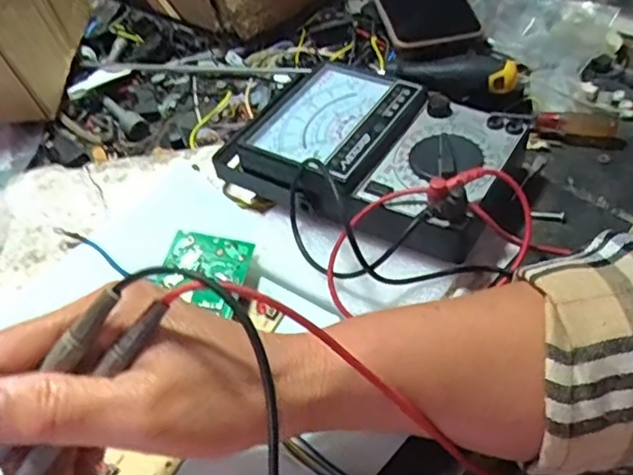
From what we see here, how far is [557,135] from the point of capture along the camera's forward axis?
0.425 meters

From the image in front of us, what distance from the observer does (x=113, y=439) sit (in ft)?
0.688

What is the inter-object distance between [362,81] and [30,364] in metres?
0.294

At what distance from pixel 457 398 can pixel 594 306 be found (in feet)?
0.235

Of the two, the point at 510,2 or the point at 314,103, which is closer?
the point at 314,103

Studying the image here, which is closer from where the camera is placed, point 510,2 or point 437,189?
point 437,189

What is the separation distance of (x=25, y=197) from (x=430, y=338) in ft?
1.094

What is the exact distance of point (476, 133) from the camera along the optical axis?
0.387m

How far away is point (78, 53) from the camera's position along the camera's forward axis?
0.539 m

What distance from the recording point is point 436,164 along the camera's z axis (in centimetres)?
36.8

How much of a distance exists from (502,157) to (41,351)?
27.4 centimetres

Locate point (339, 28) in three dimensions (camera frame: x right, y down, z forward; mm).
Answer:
(19, -173, 502)

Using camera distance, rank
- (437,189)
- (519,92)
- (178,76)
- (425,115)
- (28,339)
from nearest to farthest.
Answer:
(28,339) < (437,189) < (425,115) < (519,92) < (178,76)

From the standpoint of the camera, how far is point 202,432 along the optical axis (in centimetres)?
21.5

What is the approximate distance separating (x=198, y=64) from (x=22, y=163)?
163 millimetres

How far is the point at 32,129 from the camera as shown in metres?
0.499

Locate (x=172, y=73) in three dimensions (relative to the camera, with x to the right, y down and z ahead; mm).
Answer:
(-127, -145, 544)

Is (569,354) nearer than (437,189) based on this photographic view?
Yes

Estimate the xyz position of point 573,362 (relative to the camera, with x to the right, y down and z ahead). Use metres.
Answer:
(0.108, 0.053, 0.250)

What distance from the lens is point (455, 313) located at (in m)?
0.269

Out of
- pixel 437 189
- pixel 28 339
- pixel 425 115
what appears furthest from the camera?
pixel 425 115

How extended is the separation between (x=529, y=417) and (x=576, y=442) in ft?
0.071

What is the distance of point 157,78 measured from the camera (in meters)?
0.549
